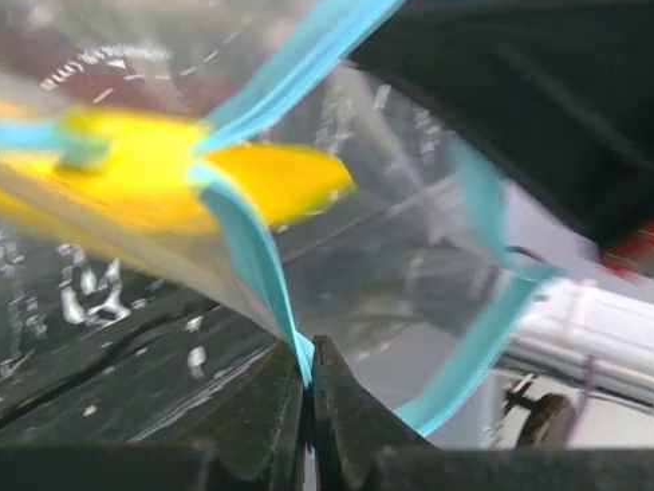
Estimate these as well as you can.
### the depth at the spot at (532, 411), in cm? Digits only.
169.2

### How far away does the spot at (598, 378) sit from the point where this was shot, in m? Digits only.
0.774

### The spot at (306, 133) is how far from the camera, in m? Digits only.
0.486

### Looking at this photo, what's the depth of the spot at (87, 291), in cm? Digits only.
37.0

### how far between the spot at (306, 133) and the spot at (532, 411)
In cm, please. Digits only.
147.7

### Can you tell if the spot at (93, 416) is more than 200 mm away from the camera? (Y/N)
Y

